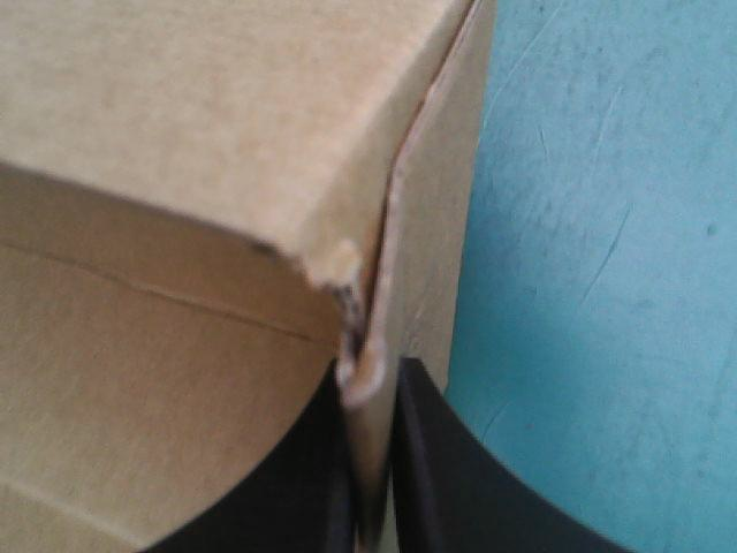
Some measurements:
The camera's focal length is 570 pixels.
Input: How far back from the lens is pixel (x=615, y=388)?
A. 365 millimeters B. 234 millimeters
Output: B.
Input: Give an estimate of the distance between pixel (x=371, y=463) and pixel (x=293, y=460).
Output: 16 millimeters.
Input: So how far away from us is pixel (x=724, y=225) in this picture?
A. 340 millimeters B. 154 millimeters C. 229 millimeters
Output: C.
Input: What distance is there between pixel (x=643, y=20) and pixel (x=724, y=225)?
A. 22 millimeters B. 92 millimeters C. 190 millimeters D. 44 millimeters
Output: B.
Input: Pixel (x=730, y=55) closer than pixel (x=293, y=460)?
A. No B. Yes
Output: A.
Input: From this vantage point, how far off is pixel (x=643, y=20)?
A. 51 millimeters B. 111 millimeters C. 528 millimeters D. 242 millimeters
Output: D.
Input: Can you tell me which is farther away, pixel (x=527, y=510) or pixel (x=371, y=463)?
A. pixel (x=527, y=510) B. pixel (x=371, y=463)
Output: B.
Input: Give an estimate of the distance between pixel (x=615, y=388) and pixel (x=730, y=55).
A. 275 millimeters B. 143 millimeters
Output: B.
